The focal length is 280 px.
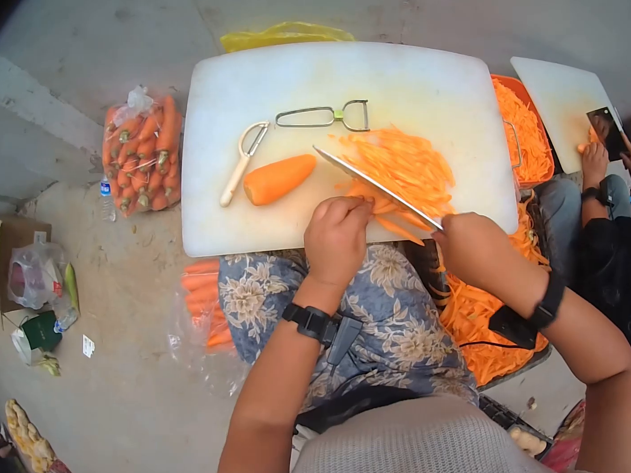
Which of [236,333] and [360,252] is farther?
[236,333]

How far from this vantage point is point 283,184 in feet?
1.214

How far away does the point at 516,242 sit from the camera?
21.05 inches

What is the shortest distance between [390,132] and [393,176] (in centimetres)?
7.3

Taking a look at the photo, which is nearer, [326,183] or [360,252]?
[360,252]

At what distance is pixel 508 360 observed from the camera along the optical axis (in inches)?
20.05

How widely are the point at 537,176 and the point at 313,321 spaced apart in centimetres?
62.1

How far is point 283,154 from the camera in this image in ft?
1.313

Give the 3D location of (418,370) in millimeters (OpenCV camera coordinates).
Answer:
(164, 217, 384)

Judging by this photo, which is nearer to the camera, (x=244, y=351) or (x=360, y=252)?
(x=360, y=252)

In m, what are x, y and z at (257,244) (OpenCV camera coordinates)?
(-0.087, 0.011, 0.407)

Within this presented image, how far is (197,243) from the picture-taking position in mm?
400

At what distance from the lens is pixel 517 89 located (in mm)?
497

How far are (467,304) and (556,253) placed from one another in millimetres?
302

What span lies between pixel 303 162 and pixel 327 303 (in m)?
0.195

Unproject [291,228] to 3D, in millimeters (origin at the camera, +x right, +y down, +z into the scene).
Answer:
(-34, -12, 397)

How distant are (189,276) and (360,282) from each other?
462 mm

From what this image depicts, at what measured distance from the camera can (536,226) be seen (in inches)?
22.12

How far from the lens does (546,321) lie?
192mm

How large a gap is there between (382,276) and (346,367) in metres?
0.167

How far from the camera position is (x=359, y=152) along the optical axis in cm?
39.3
